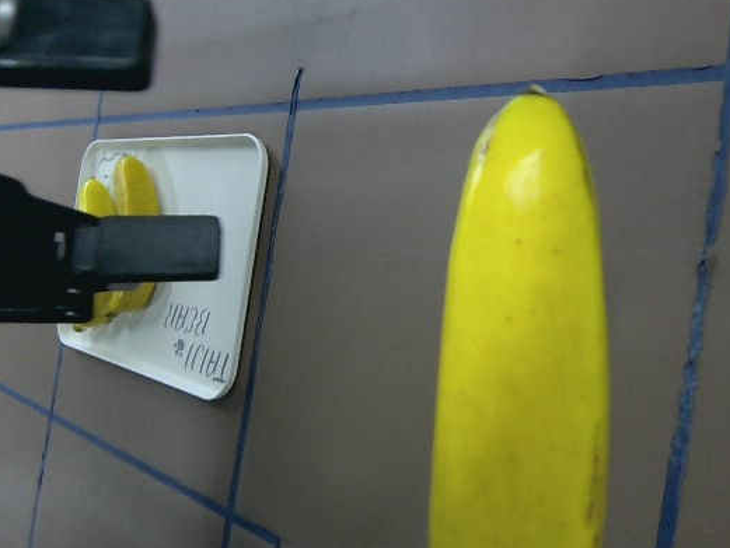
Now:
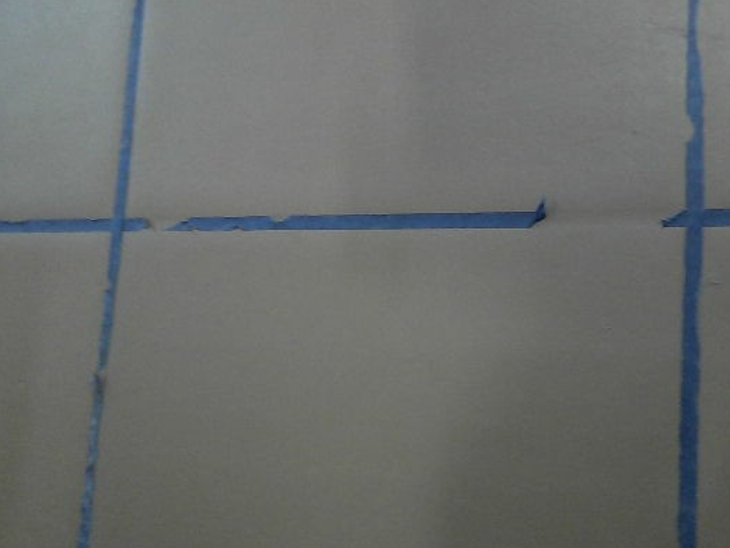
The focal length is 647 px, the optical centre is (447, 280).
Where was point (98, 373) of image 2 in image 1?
[705, 253]
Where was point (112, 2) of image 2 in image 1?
out of view
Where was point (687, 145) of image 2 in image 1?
out of view
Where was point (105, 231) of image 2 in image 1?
[718, 81]
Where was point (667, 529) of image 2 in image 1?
out of view
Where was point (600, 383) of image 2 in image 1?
out of view
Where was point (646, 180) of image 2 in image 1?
out of view
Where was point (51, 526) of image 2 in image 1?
[634, 423]
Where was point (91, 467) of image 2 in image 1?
[693, 361]
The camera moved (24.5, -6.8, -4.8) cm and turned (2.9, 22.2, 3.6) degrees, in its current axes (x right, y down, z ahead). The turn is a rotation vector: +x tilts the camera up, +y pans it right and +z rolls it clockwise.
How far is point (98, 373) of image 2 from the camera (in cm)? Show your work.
In image 1: (705, 253)
Lens distortion: small
Corrected for the turn = (705, 253) rotated by (-2.9, -22.2, -3.6) degrees = (441, 280)
Parallax in x = 441 - 98 = 343 px
Pixels from centre = 441 - 447 = -6 px
Depth = (focal length * move right - pixels from centre * move ahead) / parallax = (647 * 24.5 - (-6) * (-4.8)) / 343 = (15851.5 - 28.8) / 343 = 15822.7 / 343 = 46.1 cm
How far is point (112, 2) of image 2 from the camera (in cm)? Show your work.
In image 1: out of view, so can't triangulate
Depth: about 50.1 cm
